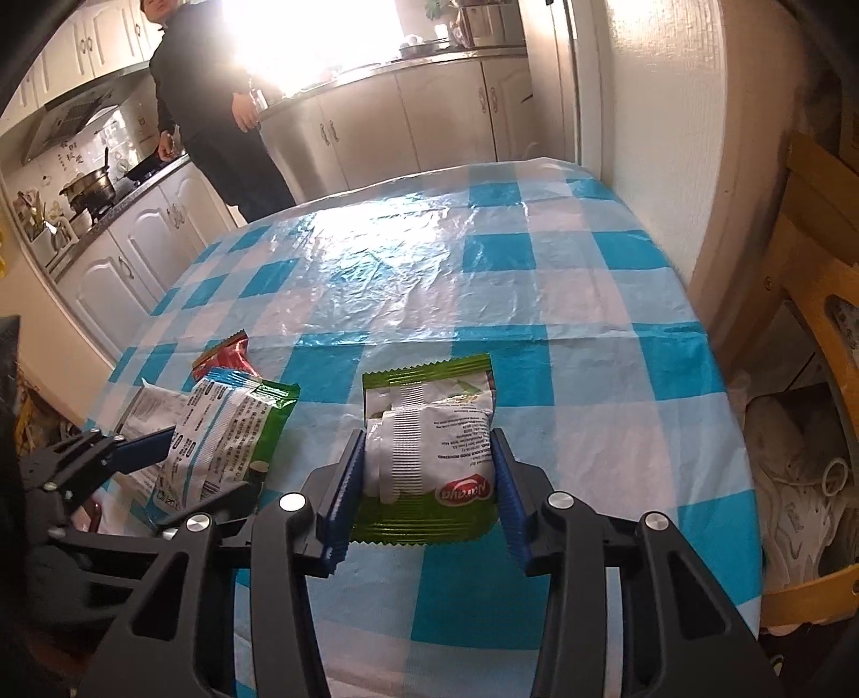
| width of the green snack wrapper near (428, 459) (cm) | 4.2 |
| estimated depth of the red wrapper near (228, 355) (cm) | 20.7 |
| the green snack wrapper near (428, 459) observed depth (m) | 0.106 |
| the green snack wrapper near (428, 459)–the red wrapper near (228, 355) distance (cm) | 18.1 |
